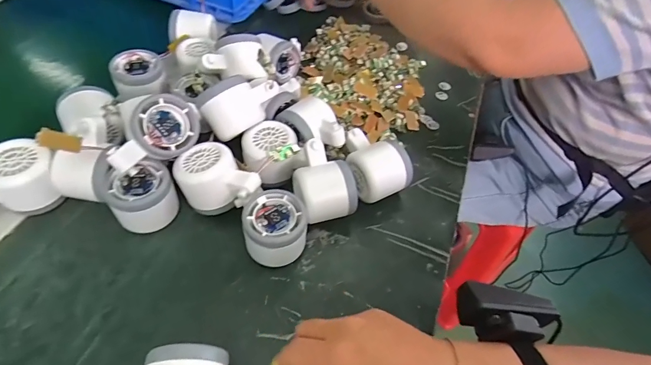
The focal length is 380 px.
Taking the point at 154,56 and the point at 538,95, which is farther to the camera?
the point at 538,95

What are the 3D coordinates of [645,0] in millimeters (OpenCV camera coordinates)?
(326, -185, 382)

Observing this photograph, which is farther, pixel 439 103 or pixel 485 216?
pixel 485 216

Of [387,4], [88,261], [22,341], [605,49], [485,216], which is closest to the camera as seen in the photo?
[22,341]

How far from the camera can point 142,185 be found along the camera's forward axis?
1.165ft

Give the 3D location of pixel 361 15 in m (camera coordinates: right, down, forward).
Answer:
(0.063, -0.289, 0.649)

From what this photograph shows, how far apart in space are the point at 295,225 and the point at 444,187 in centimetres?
19.8

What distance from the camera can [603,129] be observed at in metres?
0.553

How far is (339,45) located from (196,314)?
1.383 ft

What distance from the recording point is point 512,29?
420mm

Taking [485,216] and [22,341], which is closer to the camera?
[22,341]

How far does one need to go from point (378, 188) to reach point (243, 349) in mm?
198

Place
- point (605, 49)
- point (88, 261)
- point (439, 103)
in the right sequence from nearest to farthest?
point (88, 261) < point (605, 49) < point (439, 103)

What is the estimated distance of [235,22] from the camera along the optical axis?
0.604m

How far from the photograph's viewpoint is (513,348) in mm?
265

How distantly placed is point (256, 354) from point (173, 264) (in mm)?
119

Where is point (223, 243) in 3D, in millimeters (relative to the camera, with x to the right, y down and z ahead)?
(-101, 61, 373)

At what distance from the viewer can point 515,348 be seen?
0.265 metres

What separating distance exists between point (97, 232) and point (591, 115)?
2.160ft

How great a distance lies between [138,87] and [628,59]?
56.7 cm

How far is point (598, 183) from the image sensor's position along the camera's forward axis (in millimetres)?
616

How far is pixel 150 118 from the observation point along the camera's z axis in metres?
0.344

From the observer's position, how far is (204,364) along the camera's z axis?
0.268 meters
